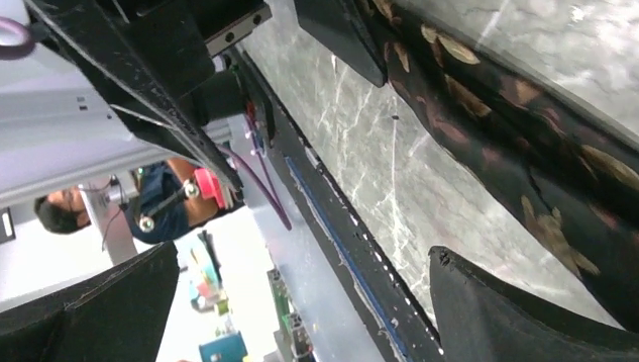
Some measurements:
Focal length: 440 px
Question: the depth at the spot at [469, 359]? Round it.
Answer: Depth: 10 cm.

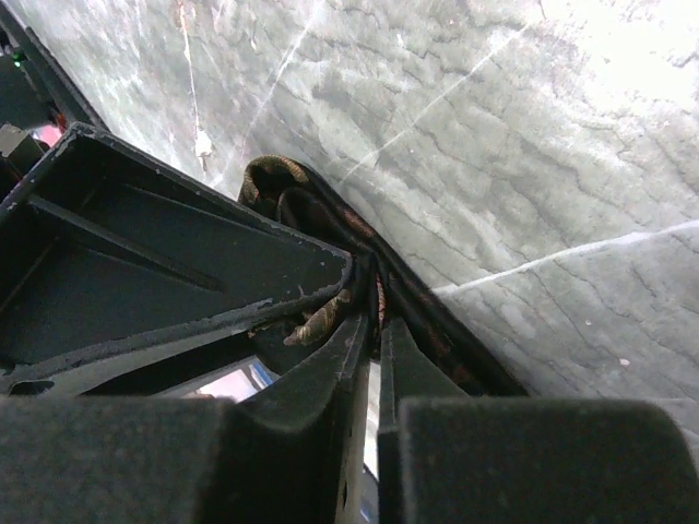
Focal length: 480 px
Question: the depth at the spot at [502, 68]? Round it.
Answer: Depth: 8 cm.

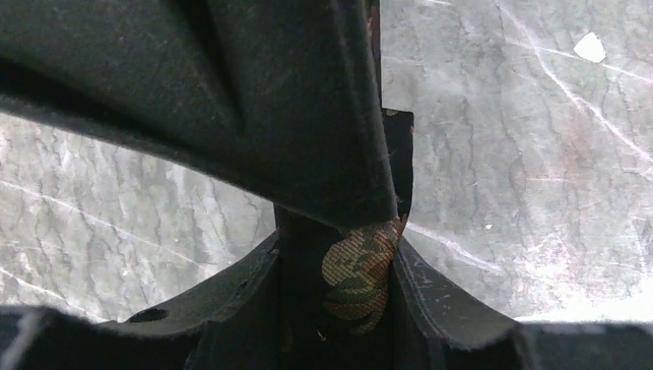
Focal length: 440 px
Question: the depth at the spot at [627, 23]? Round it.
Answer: Depth: 14 cm.

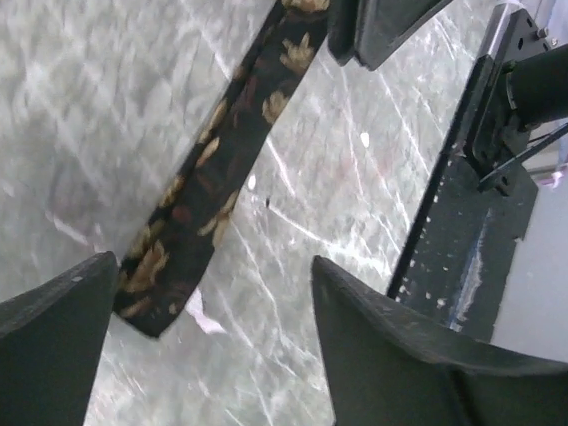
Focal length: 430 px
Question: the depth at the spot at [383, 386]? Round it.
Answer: Depth: 8 cm.

